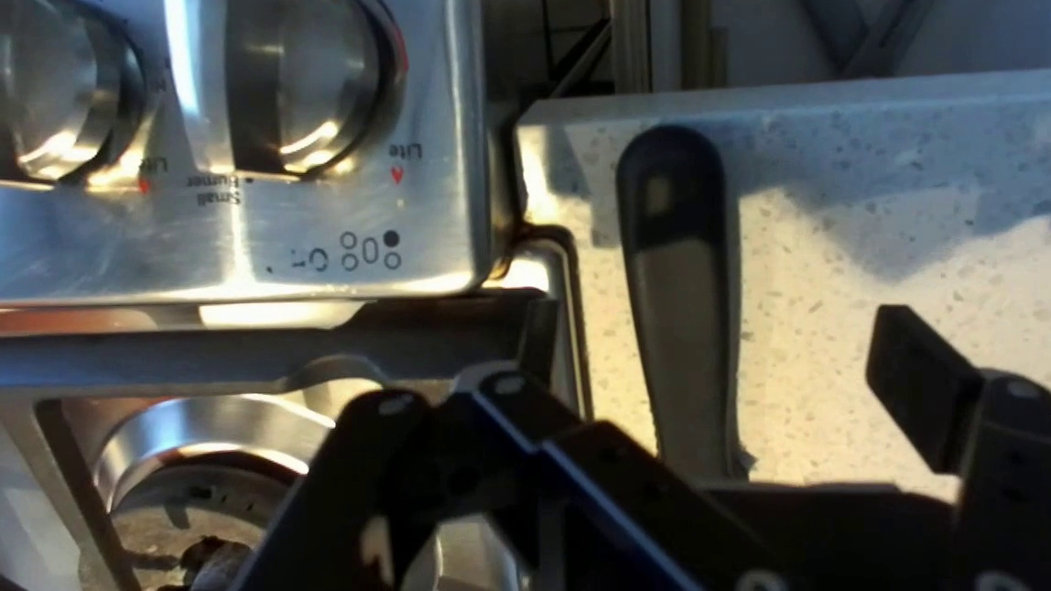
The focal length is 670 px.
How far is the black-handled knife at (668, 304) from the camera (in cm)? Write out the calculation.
Real size ~ 2.8 cm
Opposite edges: (632, 307), (731, 300)
Size in the image = sqrt((731 - 632)**2 + (307 - 300)**2) = 99 px
Distance = focal length * real size / size in the image = 670 * 2.8 / 99 = 18.9 cm
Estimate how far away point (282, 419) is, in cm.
27.0
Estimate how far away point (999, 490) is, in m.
0.087
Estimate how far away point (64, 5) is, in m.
0.170
